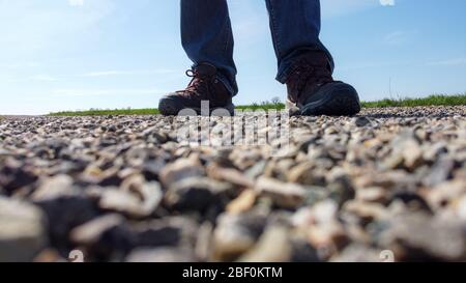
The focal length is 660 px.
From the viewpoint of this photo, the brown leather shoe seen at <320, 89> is 6.0 feet away.
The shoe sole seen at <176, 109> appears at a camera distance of 6.5 feet.
